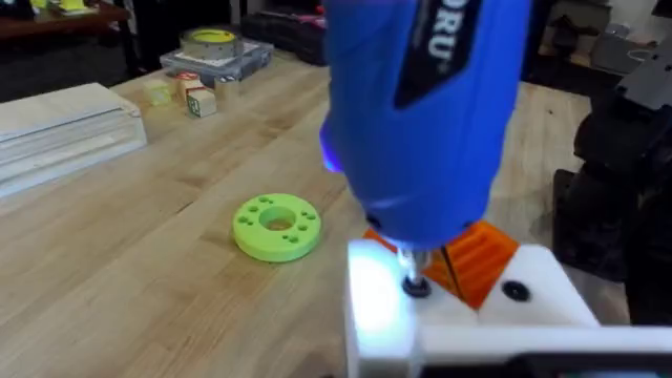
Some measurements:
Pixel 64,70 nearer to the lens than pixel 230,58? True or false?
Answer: false
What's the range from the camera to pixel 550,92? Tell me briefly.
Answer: Judging by eye, pixel 550,92 is 32.6 inches from the camera.
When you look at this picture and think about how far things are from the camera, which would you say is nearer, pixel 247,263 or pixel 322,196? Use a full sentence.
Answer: Of the two, pixel 247,263 and pixel 322,196, the one nearest the camera is pixel 247,263.
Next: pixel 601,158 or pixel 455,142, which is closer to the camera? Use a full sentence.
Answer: Between pixel 601,158 and pixel 455,142, the one that comes first in depth is pixel 455,142.
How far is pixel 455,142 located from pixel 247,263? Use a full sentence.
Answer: A string stretched from pixel 455,142 to pixel 247,263 would measure 12.4 inches.
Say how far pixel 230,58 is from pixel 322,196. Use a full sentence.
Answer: The vector from pixel 230,58 to pixel 322,196 has a length of 15.3 inches.
